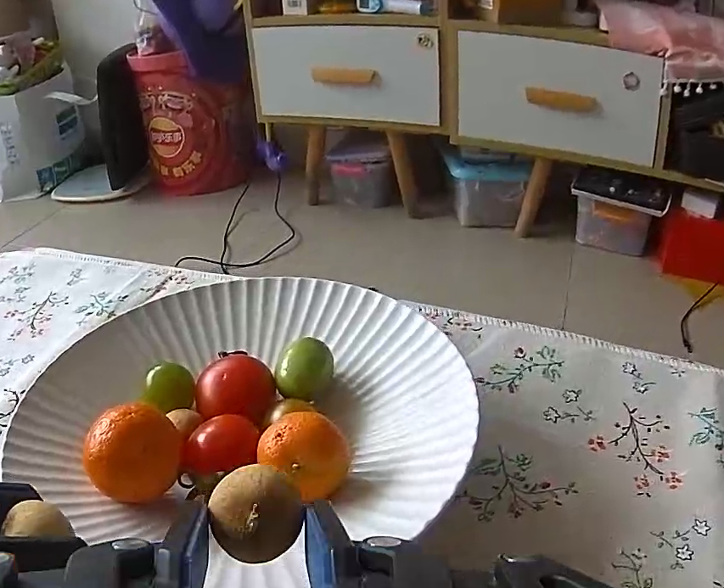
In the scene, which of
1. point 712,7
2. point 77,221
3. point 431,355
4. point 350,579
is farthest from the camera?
point 77,221

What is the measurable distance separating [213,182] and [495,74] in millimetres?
680

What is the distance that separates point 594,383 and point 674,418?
0.050 meters

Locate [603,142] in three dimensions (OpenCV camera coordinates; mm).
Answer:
(419, -264, 1013)

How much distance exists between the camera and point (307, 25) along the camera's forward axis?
1077 millimetres

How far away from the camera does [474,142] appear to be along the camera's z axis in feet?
3.602

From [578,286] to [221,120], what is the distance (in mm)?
819

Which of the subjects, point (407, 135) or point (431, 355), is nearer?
point (431, 355)

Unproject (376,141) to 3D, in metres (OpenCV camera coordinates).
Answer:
(0.034, -0.303, 1.236)

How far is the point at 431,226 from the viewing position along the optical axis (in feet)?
4.016

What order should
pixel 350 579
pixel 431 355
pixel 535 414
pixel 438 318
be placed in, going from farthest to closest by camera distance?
pixel 438 318, pixel 535 414, pixel 431 355, pixel 350 579

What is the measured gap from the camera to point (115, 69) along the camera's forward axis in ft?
4.111

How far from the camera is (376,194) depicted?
4.170 feet

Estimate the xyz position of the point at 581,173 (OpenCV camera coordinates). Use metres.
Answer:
(0.405, -0.225, 1.097)

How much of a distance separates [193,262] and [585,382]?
0.921 meters

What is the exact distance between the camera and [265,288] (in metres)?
0.343

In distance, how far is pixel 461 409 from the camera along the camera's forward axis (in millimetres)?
253

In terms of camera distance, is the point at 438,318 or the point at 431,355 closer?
the point at 431,355

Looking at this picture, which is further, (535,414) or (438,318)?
(438,318)

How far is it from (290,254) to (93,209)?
0.563m

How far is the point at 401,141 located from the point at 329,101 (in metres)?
0.153

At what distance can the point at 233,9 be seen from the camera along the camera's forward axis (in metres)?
1.163

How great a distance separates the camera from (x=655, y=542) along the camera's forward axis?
24.3 centimetres
